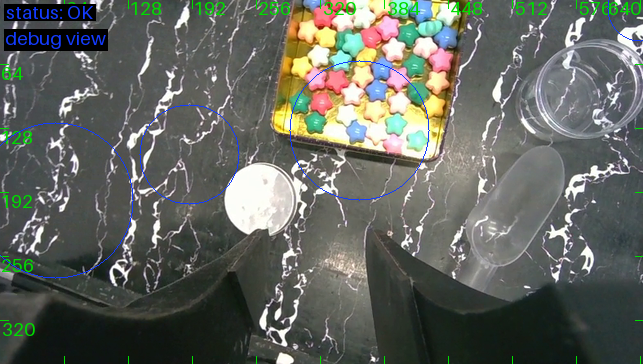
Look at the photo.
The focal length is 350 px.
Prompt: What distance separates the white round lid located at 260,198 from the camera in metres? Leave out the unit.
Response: 0.401

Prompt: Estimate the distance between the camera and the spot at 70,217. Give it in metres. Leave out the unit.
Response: 0.455

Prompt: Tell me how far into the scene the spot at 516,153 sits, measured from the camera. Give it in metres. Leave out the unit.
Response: 0.367

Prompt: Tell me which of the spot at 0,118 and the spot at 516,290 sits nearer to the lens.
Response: spot at 516,290

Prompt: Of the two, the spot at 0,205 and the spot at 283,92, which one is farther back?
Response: spot at 0,205

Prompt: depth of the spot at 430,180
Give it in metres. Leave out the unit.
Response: 0.381

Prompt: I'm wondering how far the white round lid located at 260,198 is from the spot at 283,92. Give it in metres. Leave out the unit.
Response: 0.119

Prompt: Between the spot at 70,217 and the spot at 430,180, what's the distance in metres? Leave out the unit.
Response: 0.453

